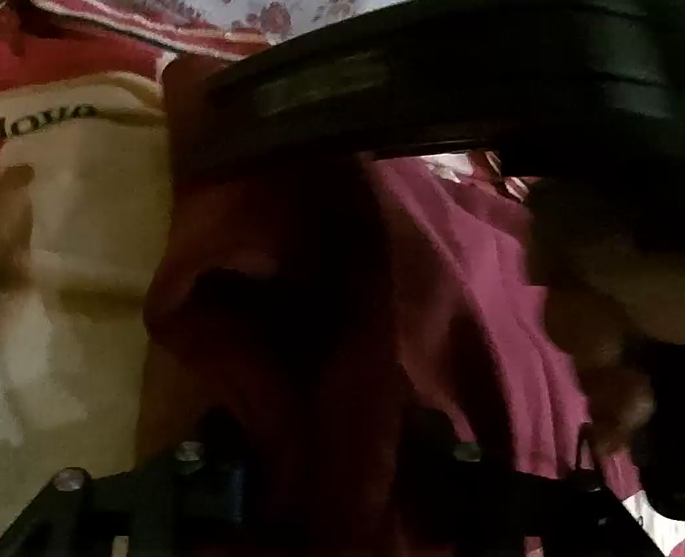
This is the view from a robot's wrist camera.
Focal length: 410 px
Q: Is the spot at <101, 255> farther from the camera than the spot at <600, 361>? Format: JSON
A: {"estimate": true}
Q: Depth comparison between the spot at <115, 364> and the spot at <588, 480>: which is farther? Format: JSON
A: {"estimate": "spot at <115, 364>"}
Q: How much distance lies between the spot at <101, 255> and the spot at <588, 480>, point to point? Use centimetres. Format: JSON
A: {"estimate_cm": 16.0}
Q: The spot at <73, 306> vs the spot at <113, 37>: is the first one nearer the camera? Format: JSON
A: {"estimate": true}
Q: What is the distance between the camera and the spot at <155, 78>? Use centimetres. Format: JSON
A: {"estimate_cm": 20.4}
